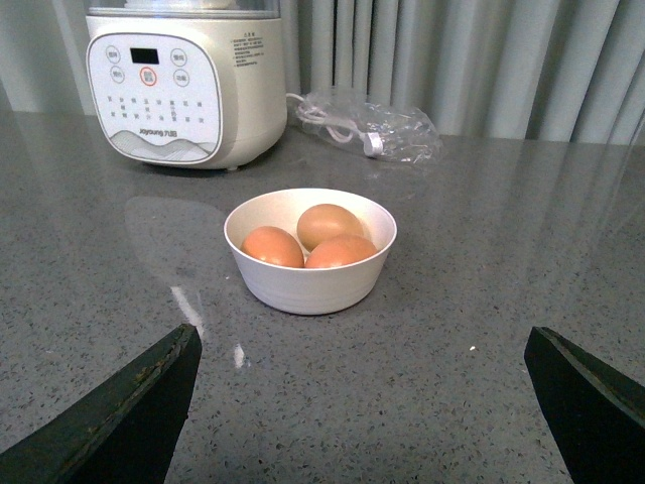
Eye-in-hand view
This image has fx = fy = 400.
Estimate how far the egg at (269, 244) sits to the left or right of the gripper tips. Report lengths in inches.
Left 1.7 inches

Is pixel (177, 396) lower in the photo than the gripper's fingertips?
Yes

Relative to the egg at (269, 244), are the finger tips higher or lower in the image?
Lower

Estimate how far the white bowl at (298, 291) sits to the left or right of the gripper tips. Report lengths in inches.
Left 0.9 inches

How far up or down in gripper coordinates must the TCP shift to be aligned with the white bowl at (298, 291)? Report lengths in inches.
Down 3.0 inches

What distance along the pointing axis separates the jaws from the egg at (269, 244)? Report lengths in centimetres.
15.6 centimetres

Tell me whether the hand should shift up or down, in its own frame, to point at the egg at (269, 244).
Down

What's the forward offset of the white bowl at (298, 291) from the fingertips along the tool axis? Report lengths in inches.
4.9 inches

